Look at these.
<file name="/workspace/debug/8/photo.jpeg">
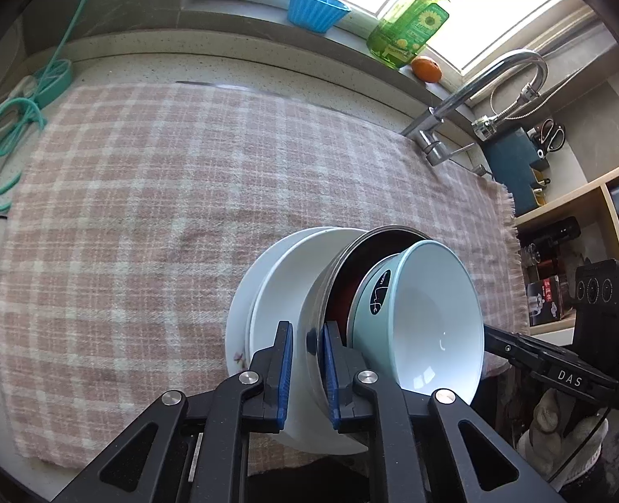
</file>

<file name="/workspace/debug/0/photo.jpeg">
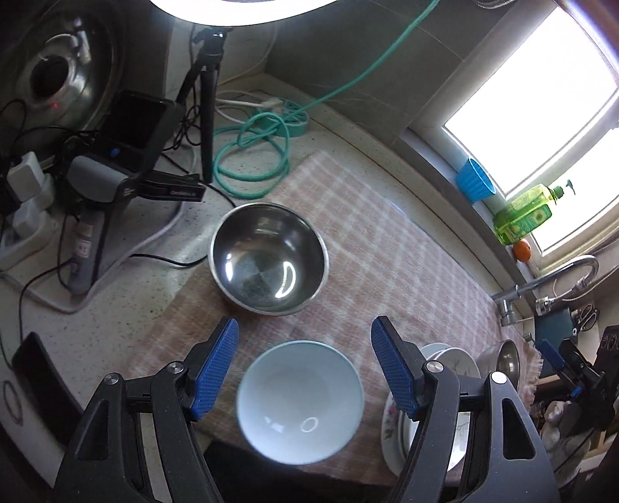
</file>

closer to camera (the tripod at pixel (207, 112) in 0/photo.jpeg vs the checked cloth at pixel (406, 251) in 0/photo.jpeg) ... the tripod
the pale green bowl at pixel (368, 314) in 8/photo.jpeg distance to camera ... 0.110 metres
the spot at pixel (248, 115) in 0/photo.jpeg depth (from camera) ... 0.407 metres
